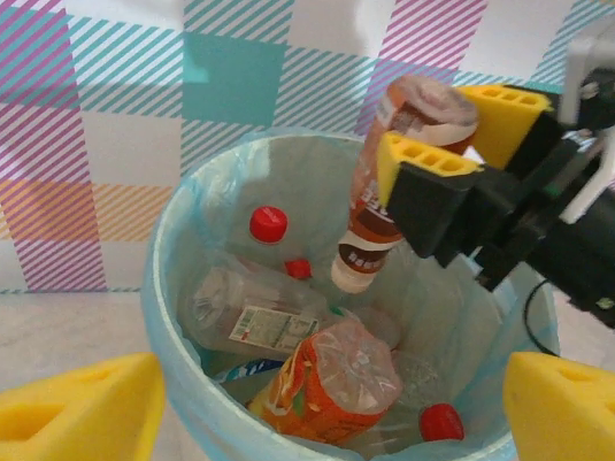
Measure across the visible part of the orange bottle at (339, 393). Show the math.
Real size ≈ 6.0 cm
Edge pixels: (293, 356), (376, 423)
Size in pixels = √((376 − 293)² + (423 − 356)²) = 107 px
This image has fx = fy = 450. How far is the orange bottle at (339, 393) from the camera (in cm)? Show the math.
Depth = focal length × real size / size in pixels = 450 × 6.0 / 107 = 25.2 cm
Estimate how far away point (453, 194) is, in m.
0.206
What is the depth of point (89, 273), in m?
0.550
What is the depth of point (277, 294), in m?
0.354
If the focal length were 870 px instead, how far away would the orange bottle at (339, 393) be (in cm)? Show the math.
Depth = focal length × real size / size in pixels = 870 × 6.0 / 107 = 48.8 cm
